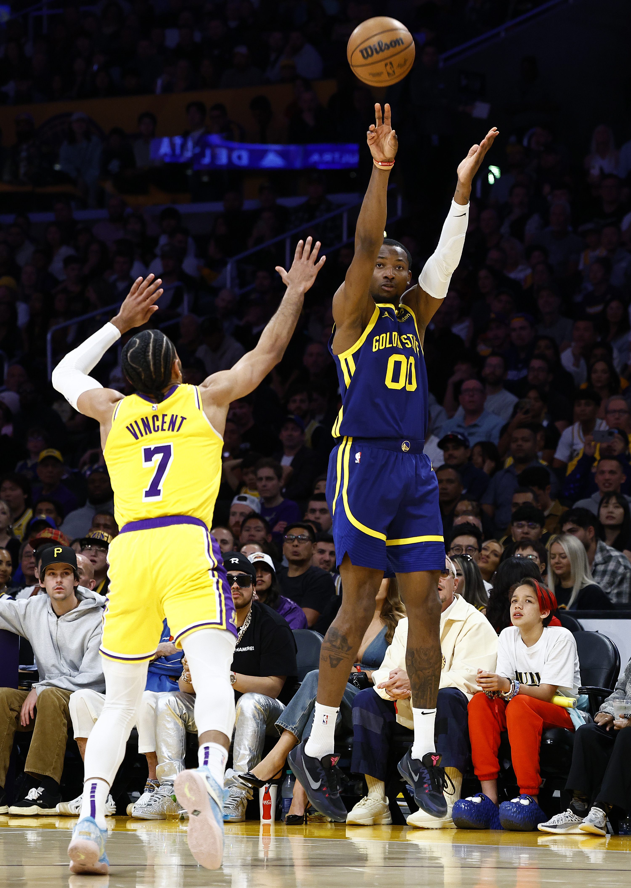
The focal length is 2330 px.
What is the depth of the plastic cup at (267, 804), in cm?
1399.2
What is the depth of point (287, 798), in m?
15.187
